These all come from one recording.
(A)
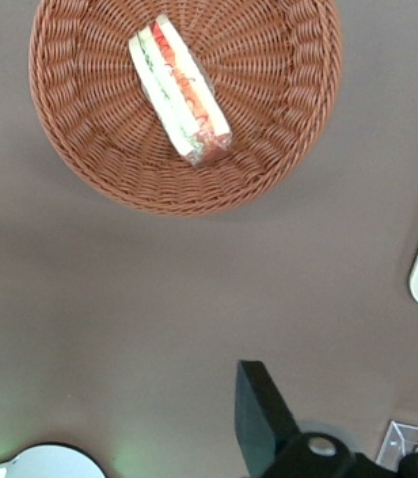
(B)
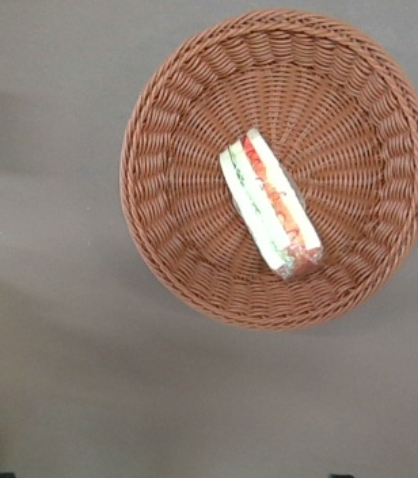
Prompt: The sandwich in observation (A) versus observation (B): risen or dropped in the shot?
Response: Risen

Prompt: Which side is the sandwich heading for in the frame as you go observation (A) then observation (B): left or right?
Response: Right

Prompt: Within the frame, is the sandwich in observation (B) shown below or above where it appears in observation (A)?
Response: Below

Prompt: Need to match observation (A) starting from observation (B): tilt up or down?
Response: Down

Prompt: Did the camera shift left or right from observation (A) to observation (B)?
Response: Left

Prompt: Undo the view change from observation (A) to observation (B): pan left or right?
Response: Right

